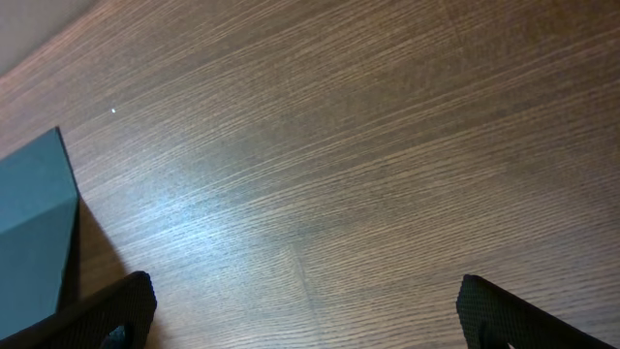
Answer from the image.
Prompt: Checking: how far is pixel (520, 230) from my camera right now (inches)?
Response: 8.2 inches

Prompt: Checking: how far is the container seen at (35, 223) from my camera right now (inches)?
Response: 13.2 inches

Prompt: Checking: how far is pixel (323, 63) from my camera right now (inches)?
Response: 9.6 inches

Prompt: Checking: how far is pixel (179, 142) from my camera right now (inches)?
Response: 11.2 inches

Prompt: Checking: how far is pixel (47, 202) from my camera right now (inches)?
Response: 13.2 inches

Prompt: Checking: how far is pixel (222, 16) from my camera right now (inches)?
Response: 10.5 inches

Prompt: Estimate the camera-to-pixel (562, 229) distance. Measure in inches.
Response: 8.0 inches

